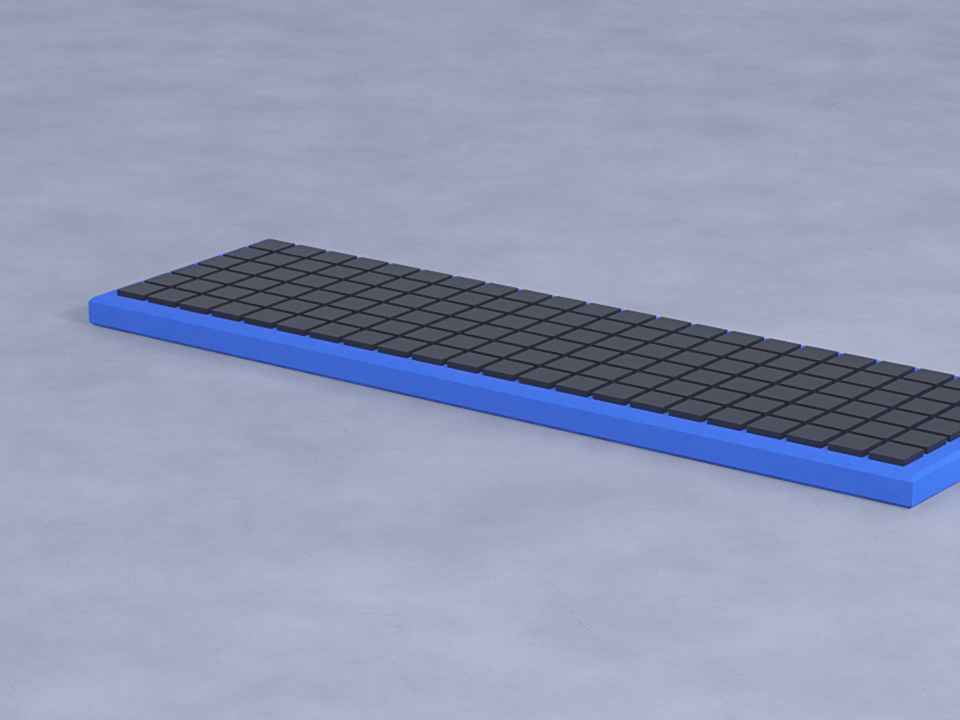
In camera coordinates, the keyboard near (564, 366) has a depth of 1.49m.
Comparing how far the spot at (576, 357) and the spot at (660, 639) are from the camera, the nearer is the spot at (660, 639).
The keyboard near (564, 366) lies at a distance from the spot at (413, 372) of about 0.07m.
